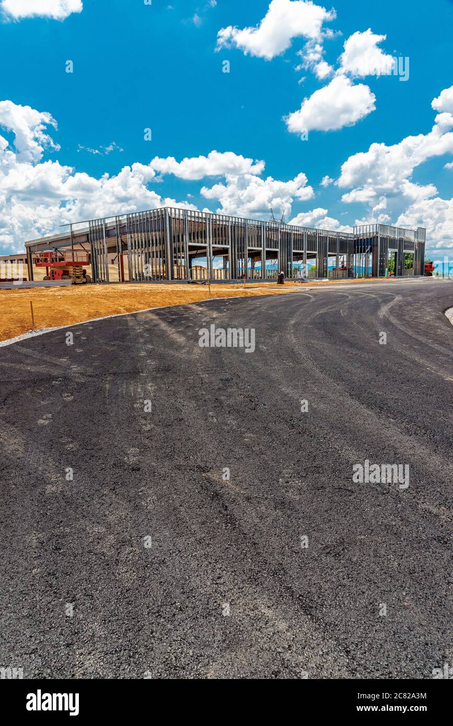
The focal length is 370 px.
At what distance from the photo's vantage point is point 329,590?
2.44m

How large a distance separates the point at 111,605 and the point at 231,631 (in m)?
0.79

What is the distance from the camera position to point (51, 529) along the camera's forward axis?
10.2ft

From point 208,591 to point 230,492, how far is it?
1.15 meters

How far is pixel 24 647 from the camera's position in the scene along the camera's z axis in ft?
6.99

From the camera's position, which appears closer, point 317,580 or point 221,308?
point 317,580

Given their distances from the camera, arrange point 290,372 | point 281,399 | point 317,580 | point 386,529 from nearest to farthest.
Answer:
1. point 317,580
2. point 386,529
3. point 281,399
4. point 290,372

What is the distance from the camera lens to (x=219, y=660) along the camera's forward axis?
2.03 meters

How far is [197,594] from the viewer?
96.3 inches

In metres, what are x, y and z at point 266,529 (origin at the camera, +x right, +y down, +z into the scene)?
(0.33, 1.36, 3.04)

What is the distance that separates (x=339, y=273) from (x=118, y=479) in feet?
218

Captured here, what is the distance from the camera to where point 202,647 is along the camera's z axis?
6.90 ft

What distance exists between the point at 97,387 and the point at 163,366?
5.38ft

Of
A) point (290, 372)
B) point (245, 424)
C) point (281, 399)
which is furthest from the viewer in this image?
point (290, 372)

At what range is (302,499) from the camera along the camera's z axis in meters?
3.43

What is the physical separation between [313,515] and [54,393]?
5.16m

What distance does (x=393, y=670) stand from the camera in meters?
1.98

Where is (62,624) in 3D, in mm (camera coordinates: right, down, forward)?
(-995, 1591, 2262)

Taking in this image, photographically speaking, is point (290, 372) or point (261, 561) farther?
point (290, 372)

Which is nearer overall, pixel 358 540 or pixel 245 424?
pixel 358 540

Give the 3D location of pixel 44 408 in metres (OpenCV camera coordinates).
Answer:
(-2.91, 0.72, 5.94)

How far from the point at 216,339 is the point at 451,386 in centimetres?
602

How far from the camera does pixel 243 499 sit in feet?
11.3
